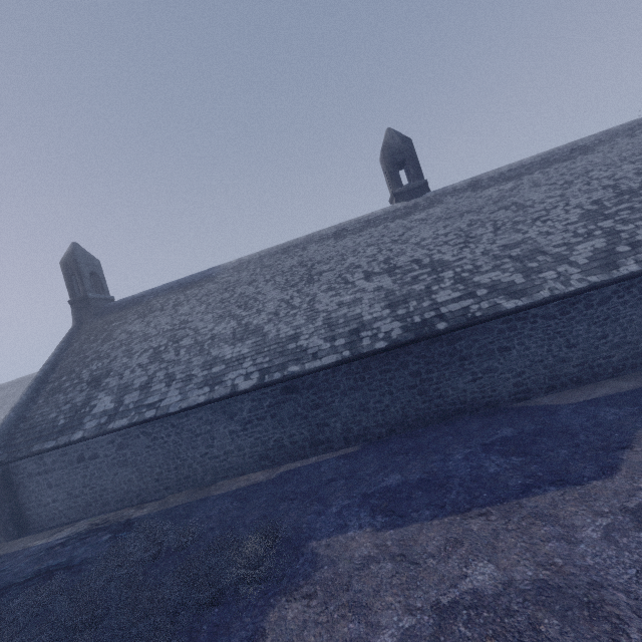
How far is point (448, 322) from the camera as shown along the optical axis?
10.3 m

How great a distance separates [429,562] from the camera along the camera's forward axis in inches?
202

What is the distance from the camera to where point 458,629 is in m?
3.99

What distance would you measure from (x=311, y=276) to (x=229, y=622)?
38.3ft

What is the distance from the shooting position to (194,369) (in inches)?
490

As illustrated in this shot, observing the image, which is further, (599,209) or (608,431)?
(599,209)

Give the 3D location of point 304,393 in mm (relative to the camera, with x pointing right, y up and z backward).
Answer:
(-561, -2466, -10883)

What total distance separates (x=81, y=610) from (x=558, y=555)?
8.19m

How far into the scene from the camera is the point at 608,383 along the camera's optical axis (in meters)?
9.45

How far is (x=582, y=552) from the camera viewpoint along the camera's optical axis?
449 centimetres

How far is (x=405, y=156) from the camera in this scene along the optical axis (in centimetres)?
1672

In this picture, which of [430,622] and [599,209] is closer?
[430,622]

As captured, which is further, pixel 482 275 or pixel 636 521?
pixel 482 275

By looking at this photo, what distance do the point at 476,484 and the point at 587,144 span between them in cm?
1751

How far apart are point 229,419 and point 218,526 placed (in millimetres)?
3500

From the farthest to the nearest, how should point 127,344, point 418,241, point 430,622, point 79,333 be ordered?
point 79,333 → point 127,344 → point 418,241 → point 430,622

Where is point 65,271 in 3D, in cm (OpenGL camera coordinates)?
(-1445, 281, -1817)

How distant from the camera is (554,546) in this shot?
4.72m

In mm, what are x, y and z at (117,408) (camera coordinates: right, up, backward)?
(-7727, -3339, -12211)

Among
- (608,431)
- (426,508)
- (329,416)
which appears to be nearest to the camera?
(426,508)

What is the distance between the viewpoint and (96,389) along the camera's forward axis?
1341 cm

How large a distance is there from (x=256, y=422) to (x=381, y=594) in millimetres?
7046

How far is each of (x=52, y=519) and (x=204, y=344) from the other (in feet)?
27.7
